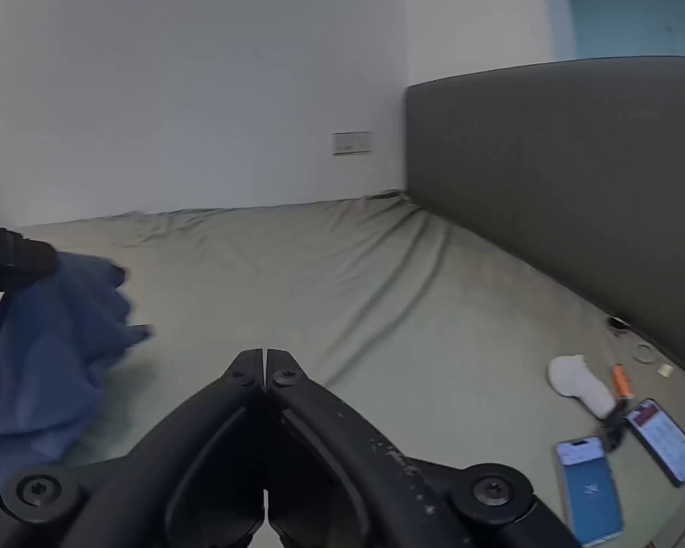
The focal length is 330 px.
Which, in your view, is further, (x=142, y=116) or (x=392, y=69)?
(x=392, y=69)

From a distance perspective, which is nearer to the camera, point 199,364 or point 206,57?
point 199,364

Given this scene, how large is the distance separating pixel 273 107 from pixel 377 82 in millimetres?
481

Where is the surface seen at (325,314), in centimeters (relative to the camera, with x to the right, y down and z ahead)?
(-3.1, 7.9, 64.8)

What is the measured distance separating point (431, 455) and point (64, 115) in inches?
67.19

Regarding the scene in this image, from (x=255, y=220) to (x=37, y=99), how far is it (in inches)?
47.85

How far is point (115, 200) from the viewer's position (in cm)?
119.1

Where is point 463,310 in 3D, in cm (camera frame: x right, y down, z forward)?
(24.6, 8.0, 65.1)

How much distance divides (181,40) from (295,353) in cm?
130.0

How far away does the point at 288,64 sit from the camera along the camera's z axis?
1.153 m

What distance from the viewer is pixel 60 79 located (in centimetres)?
87.4

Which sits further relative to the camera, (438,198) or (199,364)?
(438,198)

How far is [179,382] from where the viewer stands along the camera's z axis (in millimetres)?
453

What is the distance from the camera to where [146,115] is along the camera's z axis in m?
1.081

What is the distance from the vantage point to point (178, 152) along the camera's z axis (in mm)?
1189

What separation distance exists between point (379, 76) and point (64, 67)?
1453 millimetres

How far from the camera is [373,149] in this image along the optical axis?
1405mm

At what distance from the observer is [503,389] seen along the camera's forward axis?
1.499 ft

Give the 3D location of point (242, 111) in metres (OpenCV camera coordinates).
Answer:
(-0.399, -0.669, 1.192)

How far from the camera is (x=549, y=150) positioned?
2.125 ft

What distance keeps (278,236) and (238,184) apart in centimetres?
45.1
